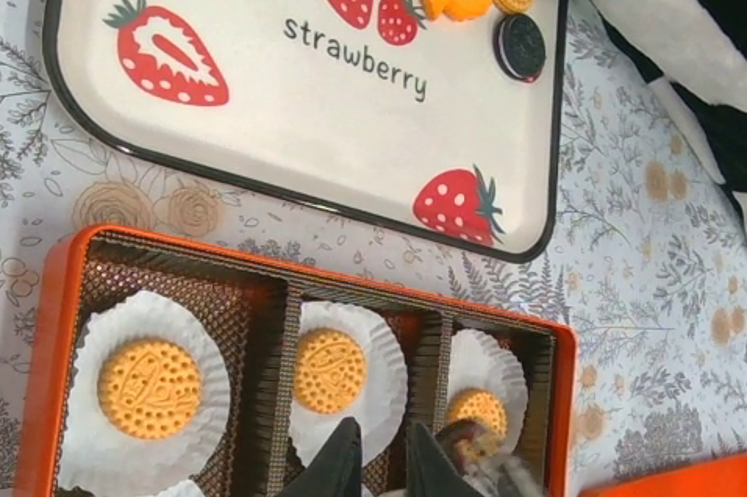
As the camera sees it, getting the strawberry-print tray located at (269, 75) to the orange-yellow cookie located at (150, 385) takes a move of 47 millimetres left, 171 millimetres down and 54 millimetres back.
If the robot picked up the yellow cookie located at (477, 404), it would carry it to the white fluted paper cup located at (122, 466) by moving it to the left in the frame.
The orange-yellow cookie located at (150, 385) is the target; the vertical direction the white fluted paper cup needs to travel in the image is up.
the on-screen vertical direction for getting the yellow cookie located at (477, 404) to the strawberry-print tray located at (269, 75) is up
